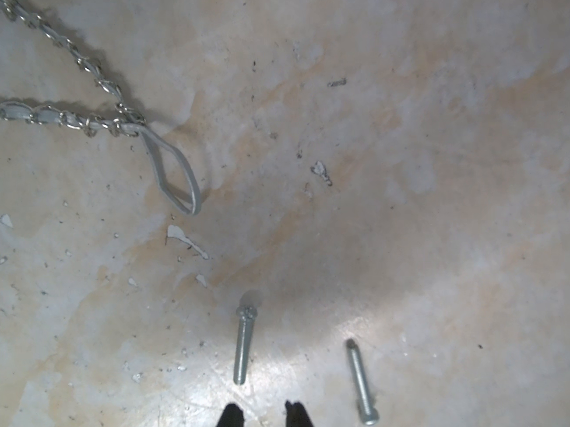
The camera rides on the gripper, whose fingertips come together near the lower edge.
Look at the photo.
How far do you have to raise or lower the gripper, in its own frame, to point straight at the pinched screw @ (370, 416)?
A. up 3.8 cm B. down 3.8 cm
B
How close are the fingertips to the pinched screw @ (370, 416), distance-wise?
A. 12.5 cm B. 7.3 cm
B
